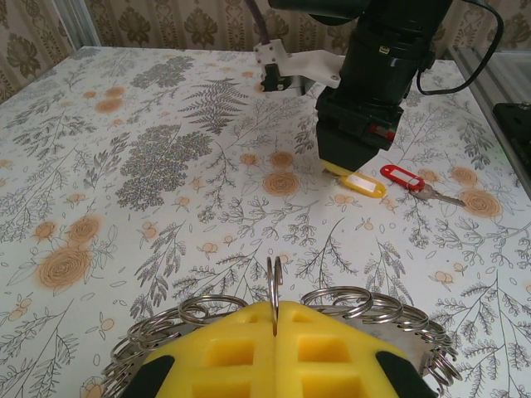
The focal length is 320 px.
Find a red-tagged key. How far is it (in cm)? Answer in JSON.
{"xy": [395, 173], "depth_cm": 35.3}
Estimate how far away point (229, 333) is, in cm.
7.2
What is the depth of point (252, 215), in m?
0.32
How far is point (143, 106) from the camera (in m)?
0.47
